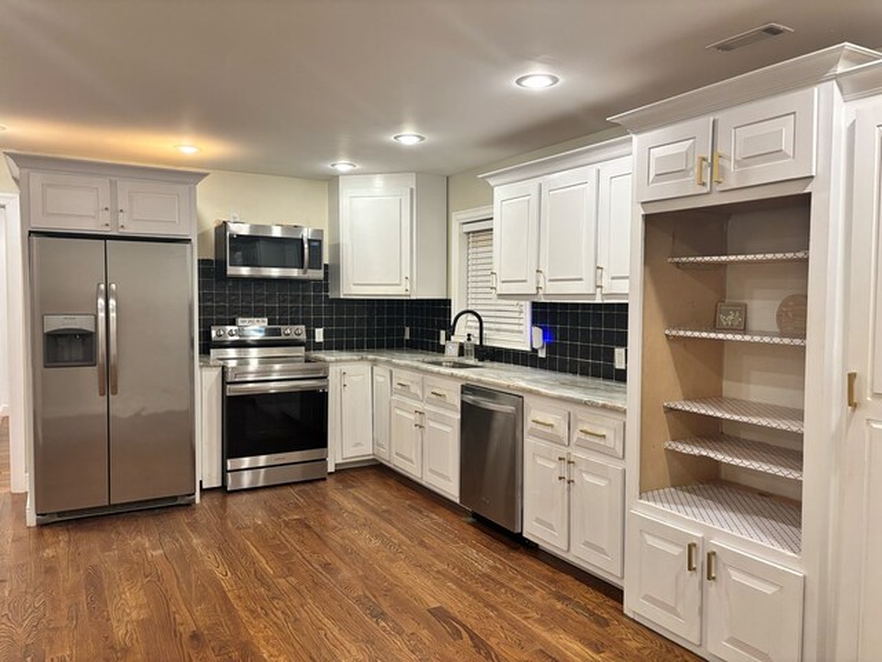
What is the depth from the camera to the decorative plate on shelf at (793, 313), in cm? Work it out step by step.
Edges: (791, 294), (791, 337)
Physical span across the view ≈ 17.2 cm
Span in the image = 337 - 294 = 43 px
Focal length ≈ 640 px
Depth = focal length * physical span / span in the image = 640 * 17.2 / 43 = 256.0 cm
